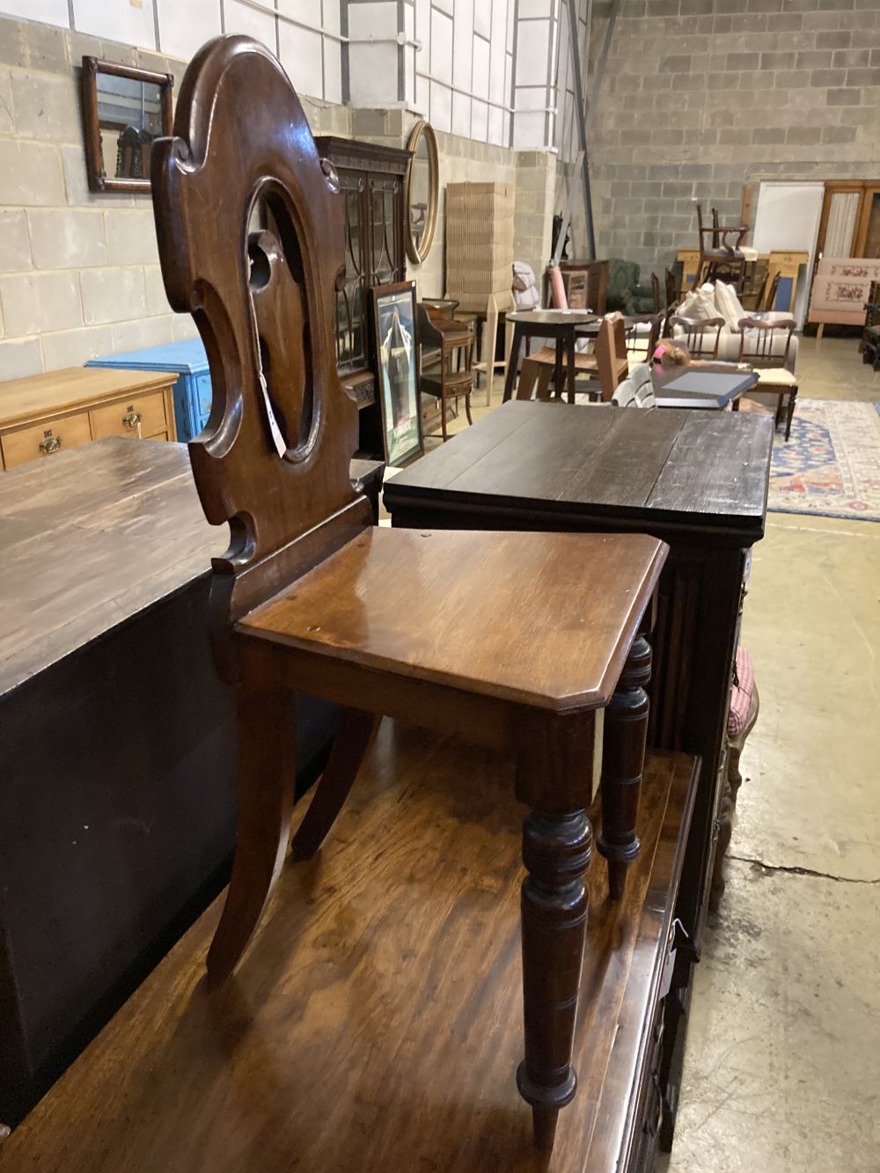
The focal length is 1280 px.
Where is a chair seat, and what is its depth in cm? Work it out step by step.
Location: (475, 612)
Endpoints: (246, 615), (641, 612)
Size in pixels = √((641 − 246)² + (615 − 612)²) = 395 px
Actual size ≈ 34.2 cm
Depth = focal length × actual size / size in pixels = 1280 × 34.2 / 395 = 110.8 cm
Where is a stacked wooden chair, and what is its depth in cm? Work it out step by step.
Location: (383, 578)
Endpoints: (186, 77), (572, 1096)
Size in pixels = √((572 − 186)² + (1096 − 77)²) = 1090 px
Actual size ≈ 93.7 cm
Depth = focal length × actual size / size in pixels = 1280 × 93.7 / 1090 = 110.0 cm
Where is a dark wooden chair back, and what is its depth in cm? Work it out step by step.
Location: (260, 313)
Endpoints: (228, 41), (289, 581)
Size in pixels = √((289 − 228)² + (581 − 41)²) = 543 px
Actual size ≈ 47.1 cm
Depth = focal length × actual size / size in pixels = 1280 × 47.1 / 543 = 111.0 cm
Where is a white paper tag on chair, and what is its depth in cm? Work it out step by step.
Location: (266, 393)
Endpoints: (249, 298), (280, 455)
Size in pixels = √((280 − 249)² + (455 − 298)²) = 160 px
Actual size ≈ 14.8 cm
Depth = focal length × actual size / size in pixels = 1280 × 14.8 / 160 = 118.4 cm
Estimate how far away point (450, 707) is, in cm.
103.6
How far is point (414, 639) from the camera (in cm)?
105.6
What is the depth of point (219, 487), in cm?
105.6
